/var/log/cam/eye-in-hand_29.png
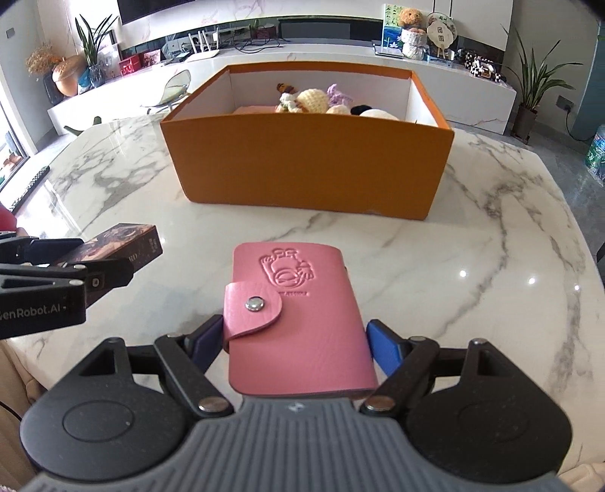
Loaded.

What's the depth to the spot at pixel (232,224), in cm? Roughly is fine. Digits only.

31

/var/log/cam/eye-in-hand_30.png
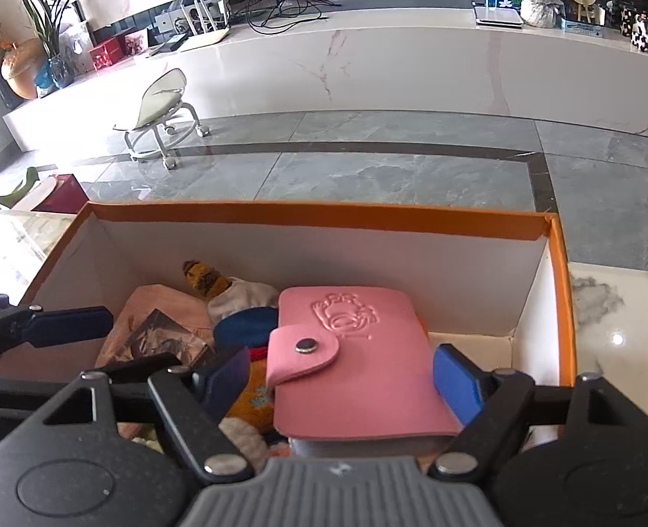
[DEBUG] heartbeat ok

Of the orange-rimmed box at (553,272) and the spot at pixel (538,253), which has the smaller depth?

orange-rimmed box at (553,272)

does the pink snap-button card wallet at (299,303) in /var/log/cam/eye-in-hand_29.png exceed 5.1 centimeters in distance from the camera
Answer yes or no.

yes

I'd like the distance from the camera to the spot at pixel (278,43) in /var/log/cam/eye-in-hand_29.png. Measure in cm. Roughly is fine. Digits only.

133

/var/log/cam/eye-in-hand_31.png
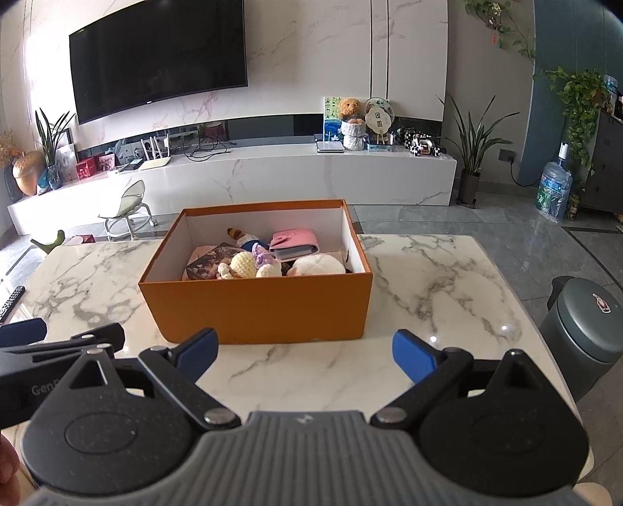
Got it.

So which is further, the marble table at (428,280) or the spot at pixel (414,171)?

spot at pixel (414,171)

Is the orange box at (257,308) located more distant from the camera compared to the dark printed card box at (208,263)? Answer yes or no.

no

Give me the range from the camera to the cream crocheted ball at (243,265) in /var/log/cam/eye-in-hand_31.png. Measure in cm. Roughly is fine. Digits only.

37

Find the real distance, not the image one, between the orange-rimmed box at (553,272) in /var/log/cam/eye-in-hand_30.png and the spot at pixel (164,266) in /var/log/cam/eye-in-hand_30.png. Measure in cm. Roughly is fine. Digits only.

24

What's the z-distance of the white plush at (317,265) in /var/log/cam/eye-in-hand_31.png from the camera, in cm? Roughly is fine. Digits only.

42

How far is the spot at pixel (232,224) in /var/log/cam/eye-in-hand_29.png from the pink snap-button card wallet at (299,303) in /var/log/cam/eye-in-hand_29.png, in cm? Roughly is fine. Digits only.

21

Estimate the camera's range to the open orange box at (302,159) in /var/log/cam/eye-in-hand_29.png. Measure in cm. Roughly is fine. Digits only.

27

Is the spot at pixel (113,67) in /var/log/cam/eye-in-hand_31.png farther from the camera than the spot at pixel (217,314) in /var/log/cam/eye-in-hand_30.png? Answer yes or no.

yes

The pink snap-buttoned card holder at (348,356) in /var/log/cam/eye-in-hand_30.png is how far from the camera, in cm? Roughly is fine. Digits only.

15

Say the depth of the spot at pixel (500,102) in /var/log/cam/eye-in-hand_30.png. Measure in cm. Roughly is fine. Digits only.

109

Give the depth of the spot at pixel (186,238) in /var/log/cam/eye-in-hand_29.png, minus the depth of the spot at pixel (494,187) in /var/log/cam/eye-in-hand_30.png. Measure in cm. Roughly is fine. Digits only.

-62

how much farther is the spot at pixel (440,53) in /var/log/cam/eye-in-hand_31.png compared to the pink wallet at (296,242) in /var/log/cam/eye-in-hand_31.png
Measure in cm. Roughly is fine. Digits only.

84

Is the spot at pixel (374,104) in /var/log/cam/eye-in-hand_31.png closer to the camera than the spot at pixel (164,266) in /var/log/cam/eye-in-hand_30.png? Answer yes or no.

no

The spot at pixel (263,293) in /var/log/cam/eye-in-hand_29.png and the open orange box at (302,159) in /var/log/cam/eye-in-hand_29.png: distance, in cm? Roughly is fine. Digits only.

18

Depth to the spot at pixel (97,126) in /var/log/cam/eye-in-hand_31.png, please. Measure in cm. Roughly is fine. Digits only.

146

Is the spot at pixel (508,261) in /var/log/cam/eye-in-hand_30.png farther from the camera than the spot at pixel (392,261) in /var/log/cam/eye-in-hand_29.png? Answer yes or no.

no

